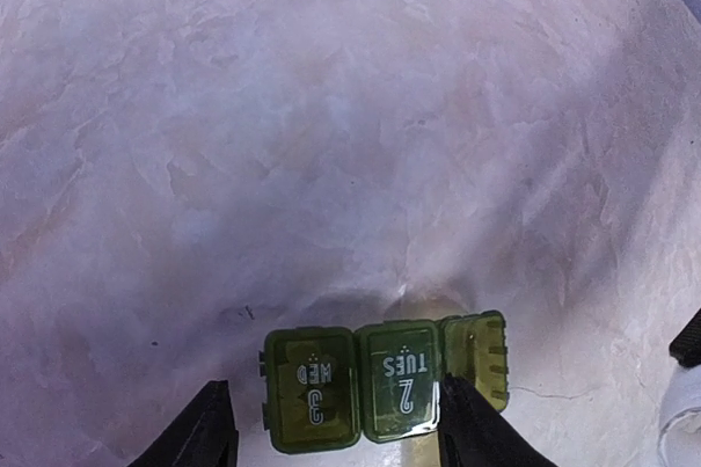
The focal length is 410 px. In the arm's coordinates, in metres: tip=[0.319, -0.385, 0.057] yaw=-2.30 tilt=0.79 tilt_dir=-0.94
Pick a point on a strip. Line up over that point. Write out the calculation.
Strip: at (355, 381)
Spot straight below the gripper: (320, 386)
Offset right in the picture ≈ 0.011 m
Offset up in the picture ≈ 0.002 m
Picture right, in the arm's axes = (cos(yaw), sin(yaw)) = (cos(-2.30), sin(-2.30)) = (-0.666, -0.746)
Picture up, in the arm's axes = (-sin(yaw), cos(yaw)) = (0.746, -0.666)
Move = offset right · picture right + offset up · picture up = 0.011 · (-0.666, -0.746) + 0.002 · (0.746, -0.666) = (-0.006, -0.010) m
Target = tip + move = (0.319, -0.385) + (-0.006, -0.010) = (0.313, -0.395) m
Distance to move = √((-0.006)² + (-0.010)²) = 0.012 m
Lined up already (within 0.02 m)? 0.012 < 0.02, so yes
